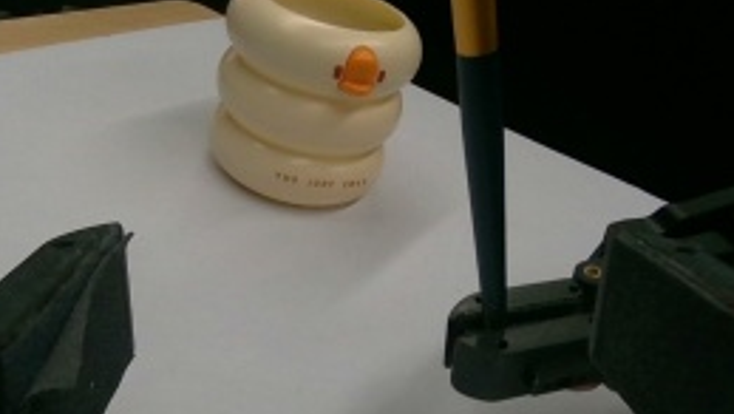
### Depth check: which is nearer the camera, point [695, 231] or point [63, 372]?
point [63, 372]

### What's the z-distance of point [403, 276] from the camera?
31.3cm

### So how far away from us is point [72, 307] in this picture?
7.6cm

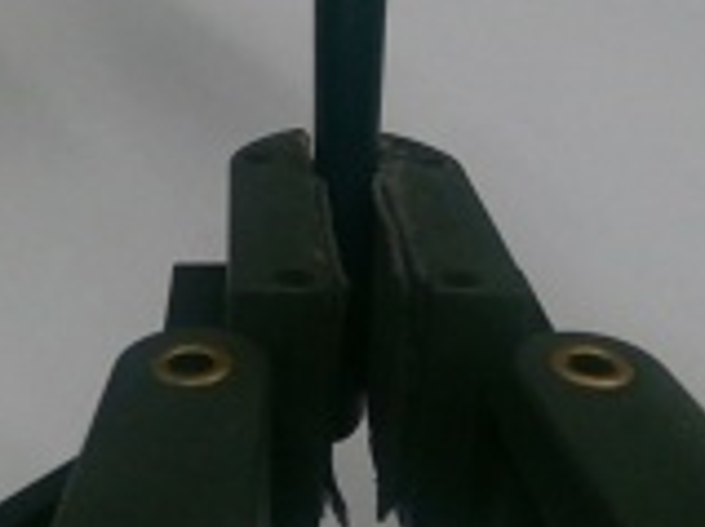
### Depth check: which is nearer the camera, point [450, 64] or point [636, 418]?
point [636, 418]

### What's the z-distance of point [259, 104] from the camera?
21.2cm

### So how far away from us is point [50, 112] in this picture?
19.6cm

